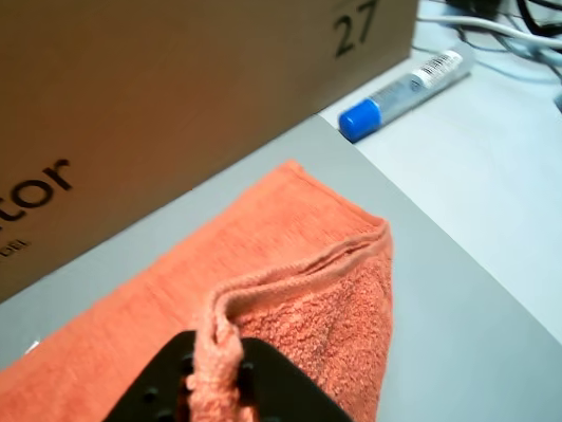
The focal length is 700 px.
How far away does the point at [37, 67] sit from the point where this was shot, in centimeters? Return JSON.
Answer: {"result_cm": 15.8}
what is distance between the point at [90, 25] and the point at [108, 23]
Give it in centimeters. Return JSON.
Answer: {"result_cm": 0.5}
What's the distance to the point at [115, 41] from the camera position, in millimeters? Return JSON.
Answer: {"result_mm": 168}
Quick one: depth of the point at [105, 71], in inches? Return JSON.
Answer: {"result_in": 6.8}
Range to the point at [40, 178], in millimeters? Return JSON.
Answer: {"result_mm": 187}
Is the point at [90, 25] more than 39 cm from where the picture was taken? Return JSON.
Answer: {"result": false}
